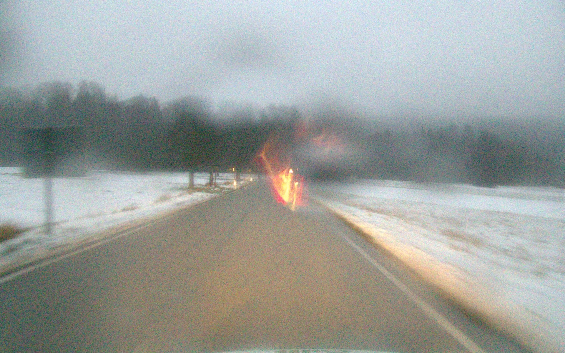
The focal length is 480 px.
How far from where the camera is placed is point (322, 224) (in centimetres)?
1497

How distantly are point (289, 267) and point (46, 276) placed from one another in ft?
12.6

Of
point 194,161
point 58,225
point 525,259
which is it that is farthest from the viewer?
point 194,161

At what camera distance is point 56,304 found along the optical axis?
19.0 ft

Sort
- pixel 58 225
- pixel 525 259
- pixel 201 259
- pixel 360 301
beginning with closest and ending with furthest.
pixel 360 301, pixel 201 259, pixel 525 259, pixel 58 225

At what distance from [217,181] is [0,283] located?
151 feet

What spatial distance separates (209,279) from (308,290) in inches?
61.2

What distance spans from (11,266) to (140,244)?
115 inches

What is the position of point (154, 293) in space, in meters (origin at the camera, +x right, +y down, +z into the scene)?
(-1.76, 1.52, 6.32)

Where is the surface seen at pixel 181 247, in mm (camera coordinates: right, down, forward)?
(-2254, 1492, 10110)

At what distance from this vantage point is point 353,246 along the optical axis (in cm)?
1036

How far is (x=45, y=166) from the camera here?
1451cm

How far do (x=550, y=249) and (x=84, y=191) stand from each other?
29.3 metres

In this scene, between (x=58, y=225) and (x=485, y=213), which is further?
(x=485, y=213)

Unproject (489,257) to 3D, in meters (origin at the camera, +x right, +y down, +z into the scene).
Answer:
(4.86, 1.92, 11.41)

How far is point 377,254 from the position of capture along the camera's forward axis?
961cm

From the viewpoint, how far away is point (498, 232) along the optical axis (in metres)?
20.4

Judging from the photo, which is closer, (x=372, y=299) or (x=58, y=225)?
(x=372, y=299)

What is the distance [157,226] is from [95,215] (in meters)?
6.09

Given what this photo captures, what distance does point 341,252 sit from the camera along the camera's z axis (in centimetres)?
959

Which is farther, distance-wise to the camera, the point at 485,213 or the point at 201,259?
the point at 485,213

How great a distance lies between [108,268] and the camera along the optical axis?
7884 mm

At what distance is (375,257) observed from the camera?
30.4ft
